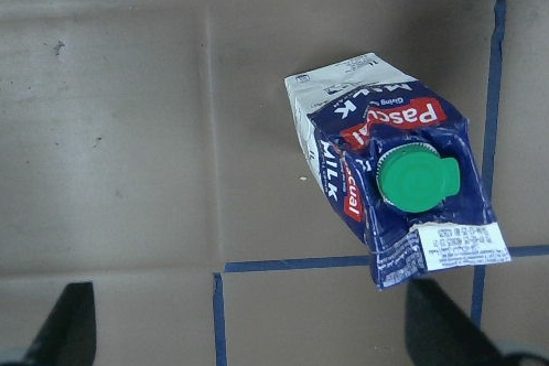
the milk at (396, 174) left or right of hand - Right
